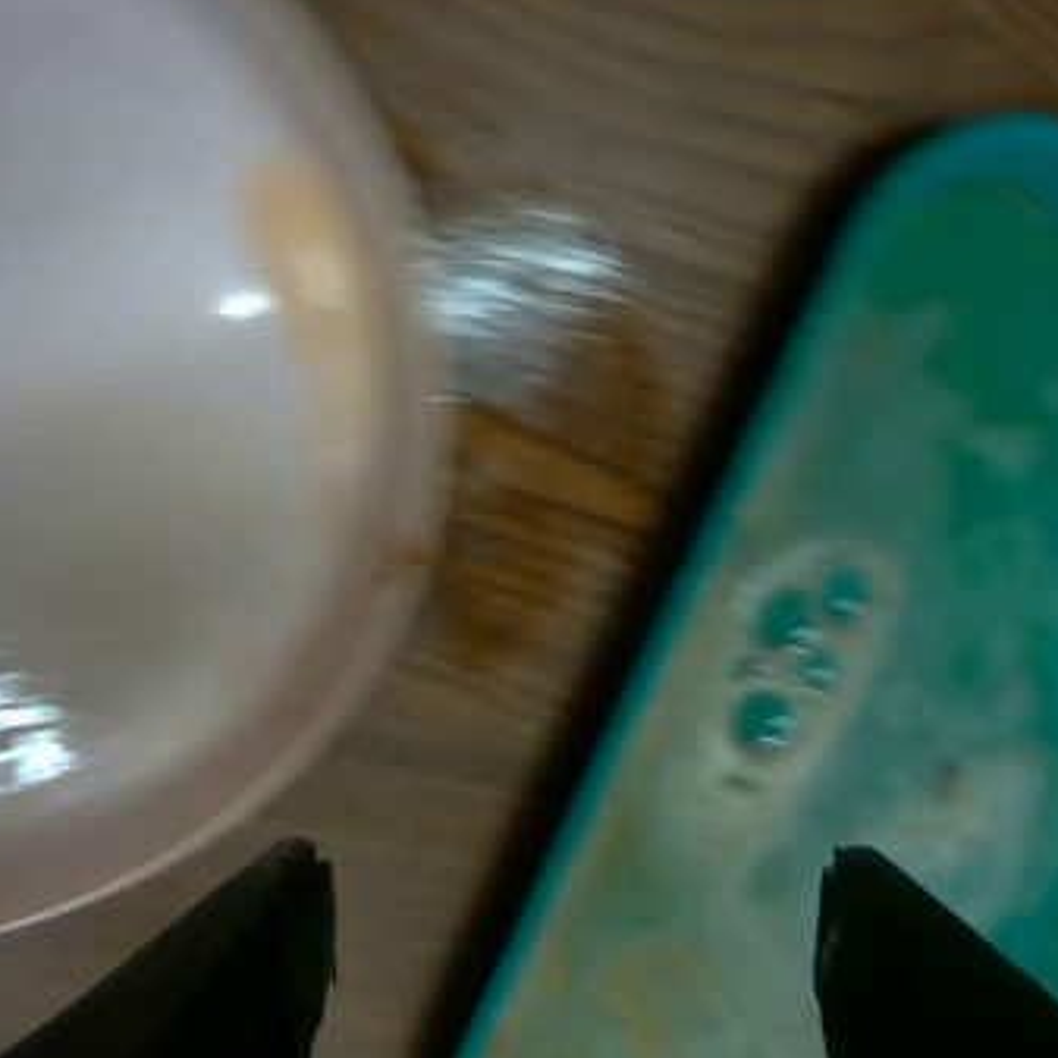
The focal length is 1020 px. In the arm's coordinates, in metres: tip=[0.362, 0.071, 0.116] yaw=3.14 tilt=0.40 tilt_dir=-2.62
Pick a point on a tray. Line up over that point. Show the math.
Tray: pixel (946, 654)
Spot straight below the gripper: (360, 550)
Error right in the image ≈ 0.145 m
Error up in the image ≈ -0.040 m
Image right, in the arm's axes = (cos(yaw), sin(yaw)) = (cos(3.14), sin(3.14)) = (-1.000, 0.002)
Image up, in the arm's axes = (-sin(yaw), cos(yaw)) = (-0.002, -1.000)
Move = error right × image right + error up × image up = 0.145 × (-1.000, 0.002) + (-0.040) × (-0.002, -1.000) = (-0.145, 0.040) m
New position = tip + move = (0.362, 0.071) + (-0.145, 0.040) = (0.217, 0.111) m
Length of the move = √((-0.145)² + 0.040²) = 0.150 m
Lined up before the move (within 0.02 m)? 0.150 ≥ 0.02, so no
